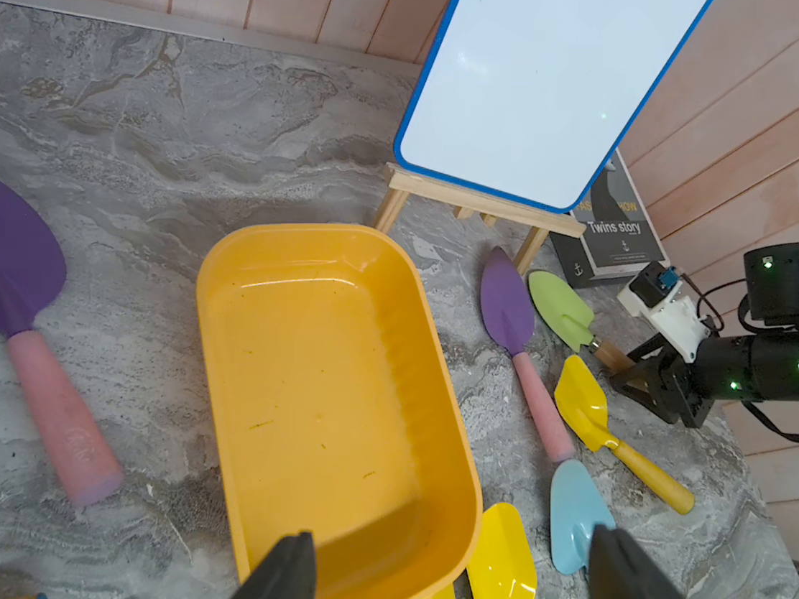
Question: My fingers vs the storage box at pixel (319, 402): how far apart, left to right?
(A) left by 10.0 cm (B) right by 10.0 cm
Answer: (A)

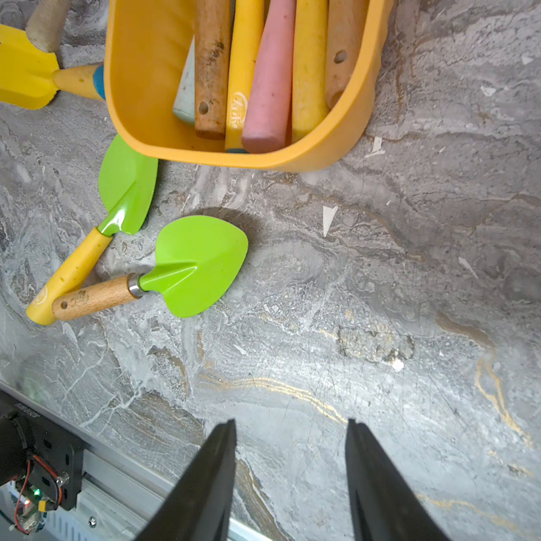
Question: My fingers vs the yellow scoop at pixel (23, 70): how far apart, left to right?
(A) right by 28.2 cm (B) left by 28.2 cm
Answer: (B)

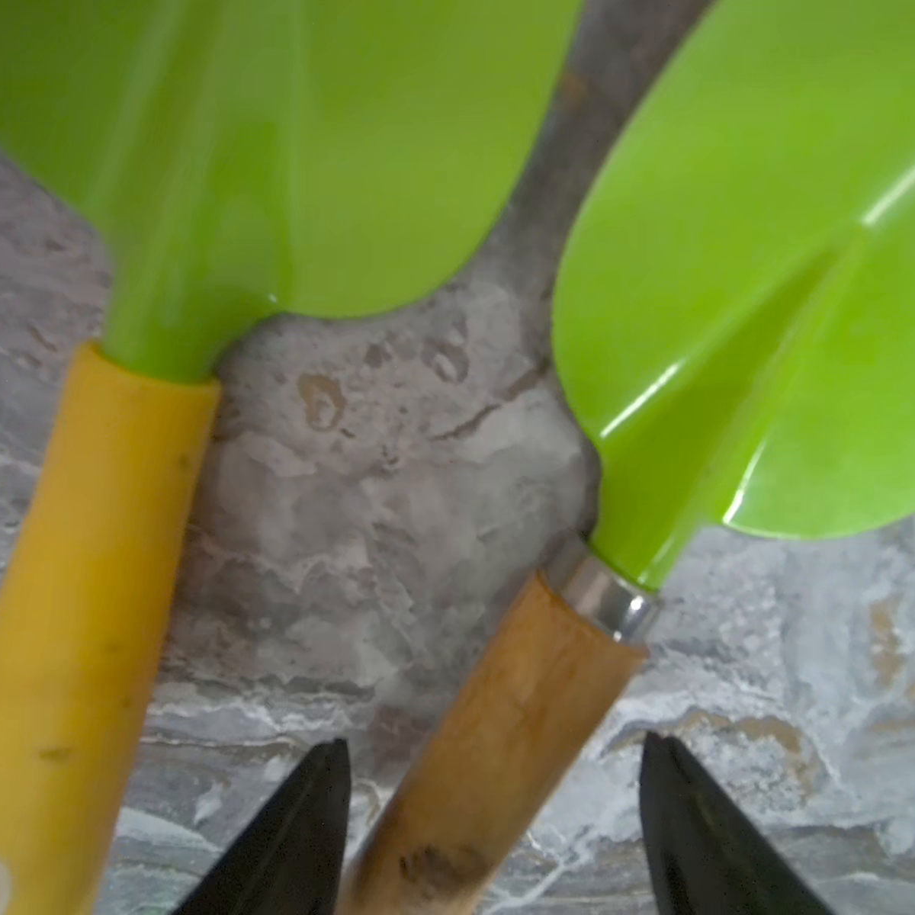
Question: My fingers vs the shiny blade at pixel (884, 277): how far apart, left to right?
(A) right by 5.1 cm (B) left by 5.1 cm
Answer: (A)

